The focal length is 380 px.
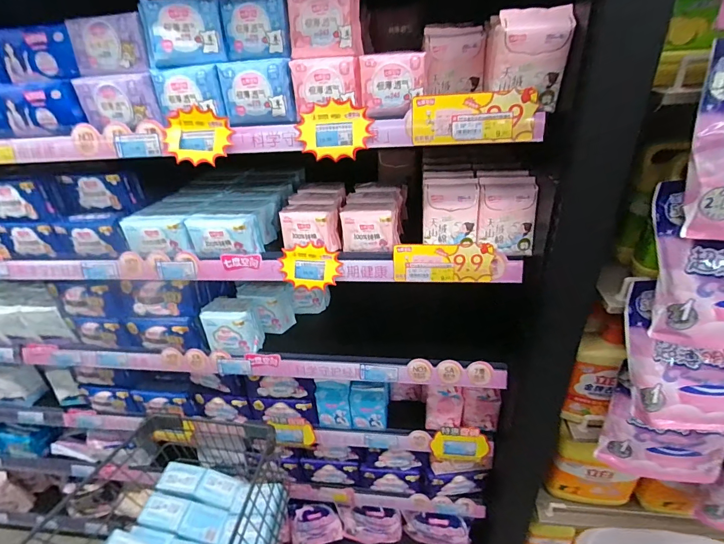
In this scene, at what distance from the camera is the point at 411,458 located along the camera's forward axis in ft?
3.403

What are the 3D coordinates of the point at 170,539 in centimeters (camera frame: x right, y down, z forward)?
(-44.8, 62.6, 89.0)

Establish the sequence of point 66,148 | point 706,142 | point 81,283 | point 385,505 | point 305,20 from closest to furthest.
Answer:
point 706,142 → point 305,20 → point 66,148 → point 81,283 → point 385,505

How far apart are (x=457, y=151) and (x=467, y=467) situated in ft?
2.690

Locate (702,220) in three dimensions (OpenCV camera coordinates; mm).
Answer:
(434, -65, 485)

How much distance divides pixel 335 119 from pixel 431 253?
28.9cm

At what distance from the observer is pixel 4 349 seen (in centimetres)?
100.1

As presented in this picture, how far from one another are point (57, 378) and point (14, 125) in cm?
76.6

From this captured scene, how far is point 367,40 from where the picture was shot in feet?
2.634

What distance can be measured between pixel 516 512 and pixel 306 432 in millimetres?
635

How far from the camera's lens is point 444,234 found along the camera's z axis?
27.72 inches

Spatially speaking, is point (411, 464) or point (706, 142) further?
point (411, 464)

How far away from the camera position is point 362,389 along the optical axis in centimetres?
94.7

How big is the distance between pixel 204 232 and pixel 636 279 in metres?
0.765

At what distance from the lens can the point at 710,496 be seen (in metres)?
0.776

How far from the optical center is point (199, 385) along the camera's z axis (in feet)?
3.335

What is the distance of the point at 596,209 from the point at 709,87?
0.196m

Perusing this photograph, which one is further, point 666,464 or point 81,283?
point 81,283

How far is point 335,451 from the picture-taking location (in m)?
1.067

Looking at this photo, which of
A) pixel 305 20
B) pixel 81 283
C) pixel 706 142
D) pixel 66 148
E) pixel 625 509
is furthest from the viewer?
pixel 625 509

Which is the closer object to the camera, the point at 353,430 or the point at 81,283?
the point at 81,283

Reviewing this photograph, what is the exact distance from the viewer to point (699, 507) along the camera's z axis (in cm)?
80.9

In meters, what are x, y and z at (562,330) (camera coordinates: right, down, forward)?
(0.377, 0.109, 0.715)
